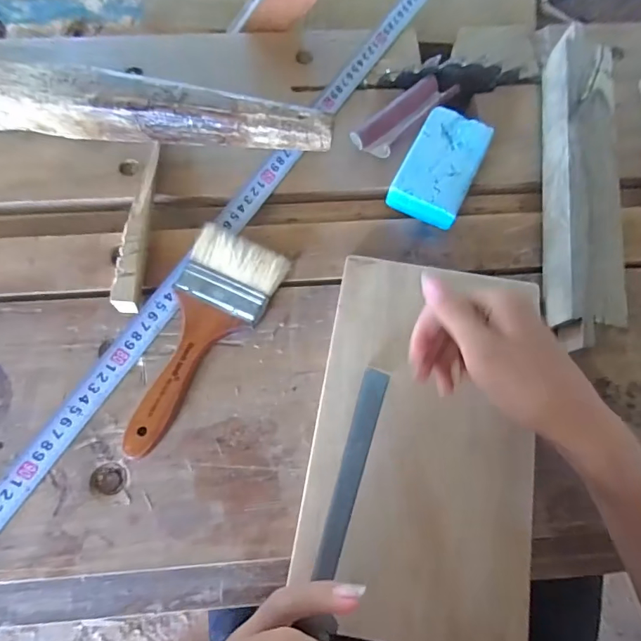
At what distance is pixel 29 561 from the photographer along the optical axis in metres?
0.299

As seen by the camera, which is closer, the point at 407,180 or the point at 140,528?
the point at 140,528

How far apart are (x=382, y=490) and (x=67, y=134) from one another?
0.402 metres

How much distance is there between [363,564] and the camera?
293mm

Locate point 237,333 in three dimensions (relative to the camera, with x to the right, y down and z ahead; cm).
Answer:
(-6.7, 1.0, 35.2)

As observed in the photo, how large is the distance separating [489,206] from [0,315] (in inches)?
17.32

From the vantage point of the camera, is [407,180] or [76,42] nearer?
[407,180]

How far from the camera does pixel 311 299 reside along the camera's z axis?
36.6cm

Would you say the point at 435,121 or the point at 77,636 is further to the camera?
the point at 77,636

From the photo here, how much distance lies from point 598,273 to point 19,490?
456 mm

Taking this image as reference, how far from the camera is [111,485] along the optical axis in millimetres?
321

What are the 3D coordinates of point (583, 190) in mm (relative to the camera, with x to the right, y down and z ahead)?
(214, -106, 357)

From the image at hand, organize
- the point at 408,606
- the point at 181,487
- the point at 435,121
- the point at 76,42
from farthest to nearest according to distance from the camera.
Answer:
1. the point at 76,42
2. the point at 435,121
3. the point at 181,487
4. the point at 408,606

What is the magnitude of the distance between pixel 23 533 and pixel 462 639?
0.999 feet

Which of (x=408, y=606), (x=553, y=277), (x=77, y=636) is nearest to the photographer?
(x=408, y=606)

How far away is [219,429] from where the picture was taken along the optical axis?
0.331m

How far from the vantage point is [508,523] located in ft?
1.002

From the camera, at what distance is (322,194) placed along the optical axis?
1.334 feet

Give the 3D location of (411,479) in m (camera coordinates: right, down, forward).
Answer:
(0.064, 0.113, 0.310)

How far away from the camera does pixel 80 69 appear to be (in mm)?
368

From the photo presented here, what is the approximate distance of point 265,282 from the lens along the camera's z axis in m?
0.354

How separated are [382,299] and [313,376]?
8.3cm

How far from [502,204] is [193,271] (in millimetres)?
296
